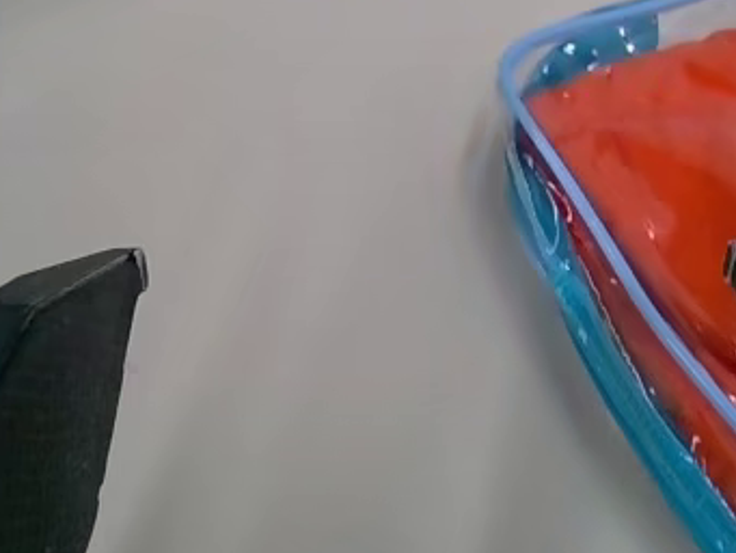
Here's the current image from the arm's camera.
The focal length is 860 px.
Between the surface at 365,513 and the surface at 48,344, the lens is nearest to the surface at 48,344.
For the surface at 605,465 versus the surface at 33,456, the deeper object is the surface at 605,465.
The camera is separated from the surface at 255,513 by 21.2 cm.
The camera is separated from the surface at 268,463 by 21.9 cm.
